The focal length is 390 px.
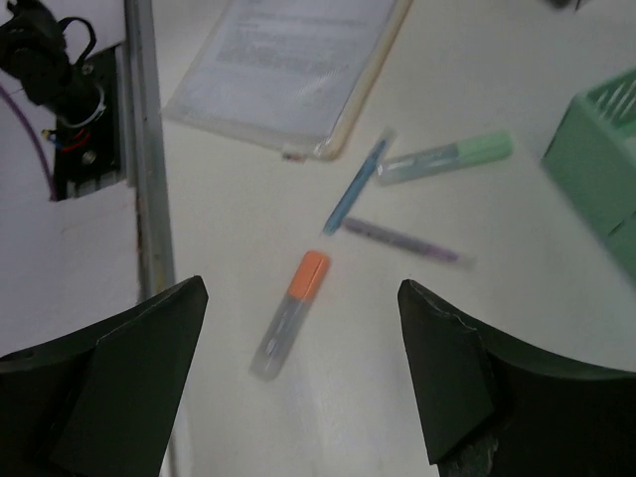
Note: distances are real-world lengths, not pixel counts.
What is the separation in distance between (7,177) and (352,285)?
0.49m

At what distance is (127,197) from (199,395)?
0.792ft

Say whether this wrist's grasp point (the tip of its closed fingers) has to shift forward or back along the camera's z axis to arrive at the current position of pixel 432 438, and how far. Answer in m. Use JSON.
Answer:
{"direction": "back", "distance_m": 0.040}

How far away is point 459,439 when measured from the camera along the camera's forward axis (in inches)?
3.49

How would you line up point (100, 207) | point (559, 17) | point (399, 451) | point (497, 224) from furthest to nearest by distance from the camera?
1. point (100, 207)
2. point (559, 17)
3. point (497, 224)
4. point (399, 451)

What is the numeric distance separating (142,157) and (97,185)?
0.06 metres

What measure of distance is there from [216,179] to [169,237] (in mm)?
79

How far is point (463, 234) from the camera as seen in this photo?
33.6cm

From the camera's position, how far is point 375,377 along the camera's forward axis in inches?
12.48

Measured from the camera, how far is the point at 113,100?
19.63 inches

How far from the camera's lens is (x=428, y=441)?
4.50 inches

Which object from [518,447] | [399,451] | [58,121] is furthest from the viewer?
[58,121]

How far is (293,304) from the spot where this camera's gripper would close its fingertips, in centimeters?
20.5

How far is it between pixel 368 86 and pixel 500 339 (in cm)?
36.7

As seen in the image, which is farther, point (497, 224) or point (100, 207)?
point (100, 207)

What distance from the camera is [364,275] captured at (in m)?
0.35

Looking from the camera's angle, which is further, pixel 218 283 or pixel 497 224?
pixel 218 283

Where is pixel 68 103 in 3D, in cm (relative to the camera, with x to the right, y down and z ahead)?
(-29.6, -16.6, 45.5)

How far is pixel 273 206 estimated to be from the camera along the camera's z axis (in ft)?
1.29

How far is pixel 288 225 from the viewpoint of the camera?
1.252 feet

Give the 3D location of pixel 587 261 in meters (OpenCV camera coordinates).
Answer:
(0.212, 0.014, 0.303)

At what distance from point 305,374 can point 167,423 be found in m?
0.23

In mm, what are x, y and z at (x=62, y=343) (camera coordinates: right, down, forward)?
(-56, 22, 84)

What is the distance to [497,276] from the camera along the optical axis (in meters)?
0.32

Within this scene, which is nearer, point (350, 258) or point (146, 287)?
point (350, 258)

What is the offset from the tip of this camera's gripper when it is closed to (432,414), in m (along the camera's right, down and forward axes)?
(0.039, 0.032, -0.040)

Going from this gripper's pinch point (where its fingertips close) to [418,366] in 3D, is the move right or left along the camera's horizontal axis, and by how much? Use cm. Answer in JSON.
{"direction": "right", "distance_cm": 3.9}
